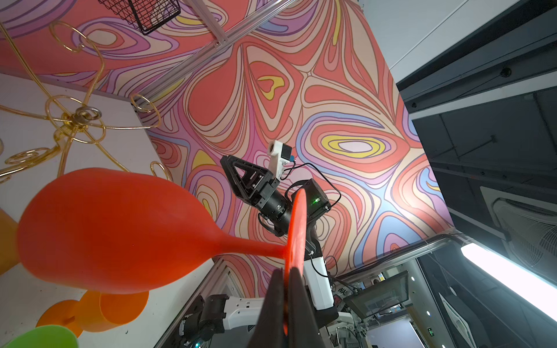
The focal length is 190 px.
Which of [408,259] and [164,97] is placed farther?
[164,97]

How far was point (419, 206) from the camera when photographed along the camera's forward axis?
749 millimetres

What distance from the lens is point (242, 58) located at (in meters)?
0.770

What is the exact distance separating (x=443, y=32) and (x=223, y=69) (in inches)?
82.63

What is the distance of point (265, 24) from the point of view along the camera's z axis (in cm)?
74.7

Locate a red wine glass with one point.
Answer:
(114,229)

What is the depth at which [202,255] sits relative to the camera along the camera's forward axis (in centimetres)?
12.7

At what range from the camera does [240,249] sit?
0.124 metres

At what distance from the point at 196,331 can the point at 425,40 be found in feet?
9.042

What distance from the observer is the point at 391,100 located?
0.709 metres

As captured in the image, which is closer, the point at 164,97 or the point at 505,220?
the point at 164,97

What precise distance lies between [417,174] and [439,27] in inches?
72.31

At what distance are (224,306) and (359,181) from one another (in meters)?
0.605

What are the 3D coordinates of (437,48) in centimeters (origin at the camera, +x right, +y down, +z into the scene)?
(152.5, -111.6, 188.6)

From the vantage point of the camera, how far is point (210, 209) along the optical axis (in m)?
0.857

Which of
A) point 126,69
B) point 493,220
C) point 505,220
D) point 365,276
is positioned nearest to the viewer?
point 126,69

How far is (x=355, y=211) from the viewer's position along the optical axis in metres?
0.783

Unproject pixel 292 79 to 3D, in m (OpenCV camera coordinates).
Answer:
(0.048, -0.332, 0.752)
